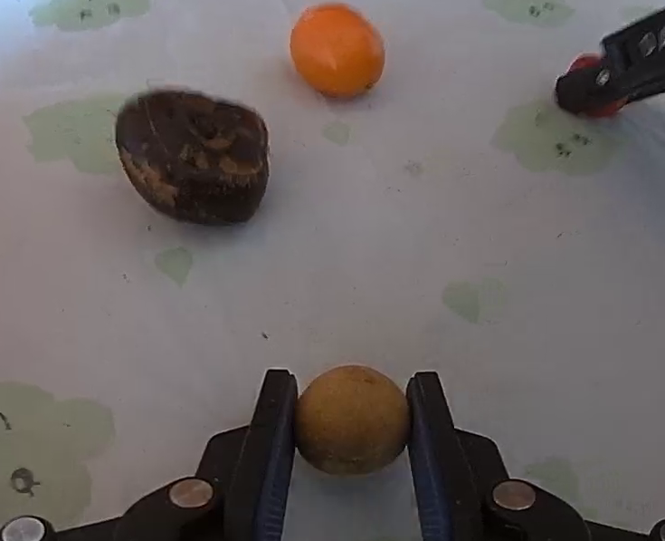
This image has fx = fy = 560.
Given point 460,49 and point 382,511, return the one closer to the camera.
point 382,511
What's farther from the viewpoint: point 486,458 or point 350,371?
point 350,371
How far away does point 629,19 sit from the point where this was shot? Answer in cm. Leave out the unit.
29.7
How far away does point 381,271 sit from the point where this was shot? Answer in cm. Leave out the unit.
16.5
